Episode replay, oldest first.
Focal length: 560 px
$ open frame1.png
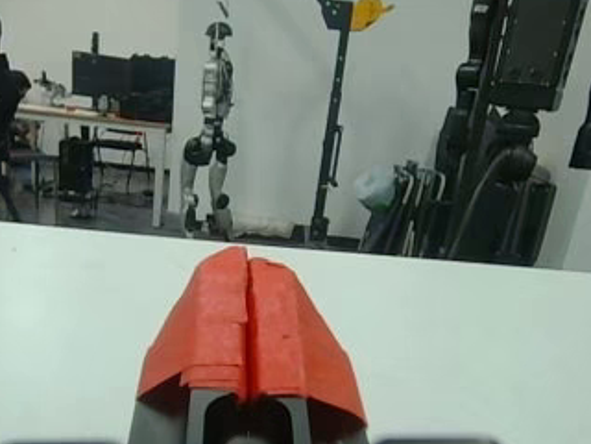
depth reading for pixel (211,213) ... 2.20 m.
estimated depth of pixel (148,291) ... 0.44 m.
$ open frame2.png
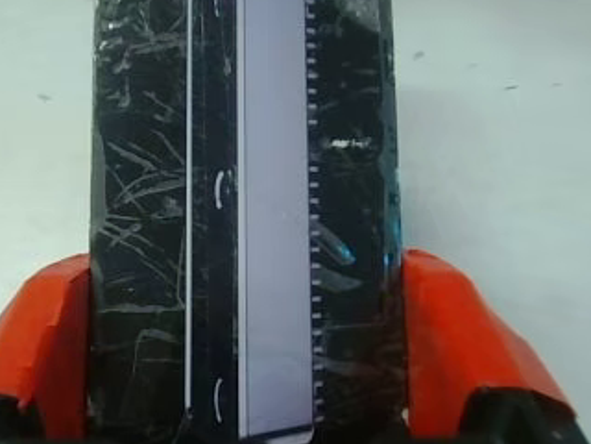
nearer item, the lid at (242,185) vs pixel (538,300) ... The lid at (242,185).
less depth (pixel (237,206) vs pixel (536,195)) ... Pixel (237,206).
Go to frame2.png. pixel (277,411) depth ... 0.10 m.
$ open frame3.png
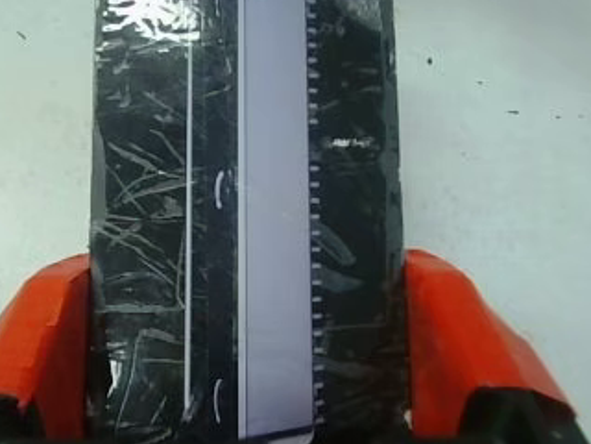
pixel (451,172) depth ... 0.17 m.
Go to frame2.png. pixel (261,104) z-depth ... 0.12 m.
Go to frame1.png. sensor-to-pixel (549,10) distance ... 1.40 m.
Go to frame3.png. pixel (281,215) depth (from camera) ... 0.11 m.
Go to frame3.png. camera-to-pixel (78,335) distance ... 0.10 m.
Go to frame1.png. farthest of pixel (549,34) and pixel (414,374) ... Pixel (549,34).
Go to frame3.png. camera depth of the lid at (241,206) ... 0.11 m.
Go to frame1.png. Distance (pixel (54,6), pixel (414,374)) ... 4.09 m.
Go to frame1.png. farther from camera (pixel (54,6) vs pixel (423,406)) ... Pixel (54,6).
